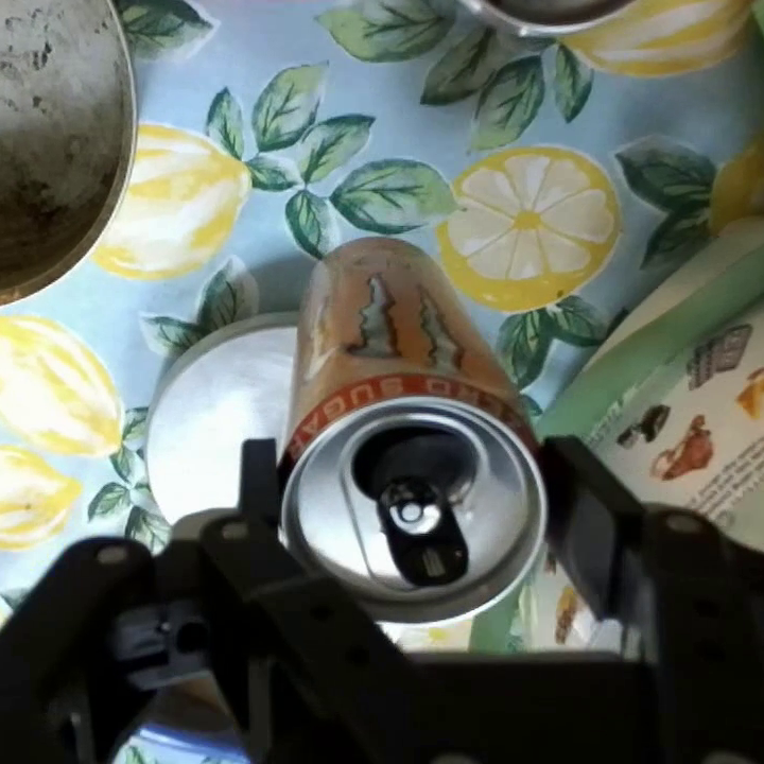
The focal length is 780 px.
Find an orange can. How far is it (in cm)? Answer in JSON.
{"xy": [416, 491], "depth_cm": 15.9}
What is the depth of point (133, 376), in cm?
38.9
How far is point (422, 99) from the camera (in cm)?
32.1
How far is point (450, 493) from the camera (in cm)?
16.1
